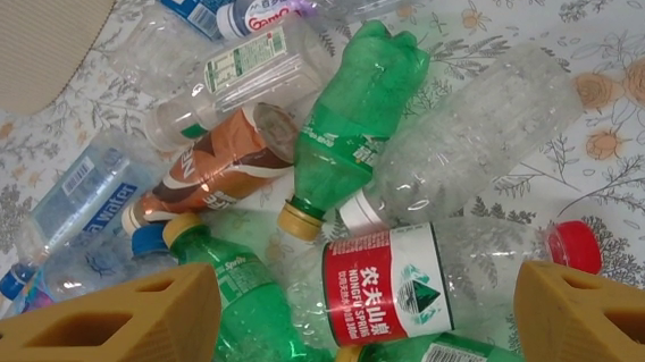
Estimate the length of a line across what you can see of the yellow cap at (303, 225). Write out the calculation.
True size ~ 2.8 cm
Endpoints: (281, 213), (317, 233)
Apparent size = sqrt((317 - 281)**2 + (233 - 213)**2) = 41 px
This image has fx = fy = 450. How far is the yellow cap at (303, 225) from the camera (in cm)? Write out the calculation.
Distance from the camera = focal length * true size / apparent size = 450 * 2.8 / 41 = 30.7 cm
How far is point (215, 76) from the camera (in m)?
0.349
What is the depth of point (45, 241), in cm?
36.1
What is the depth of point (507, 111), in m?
0.261
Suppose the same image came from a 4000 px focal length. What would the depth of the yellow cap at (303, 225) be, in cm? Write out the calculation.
Distance from the camera = focal length * true size / apparent size = 4000 * 2.8 / 41 = 273.2 cm
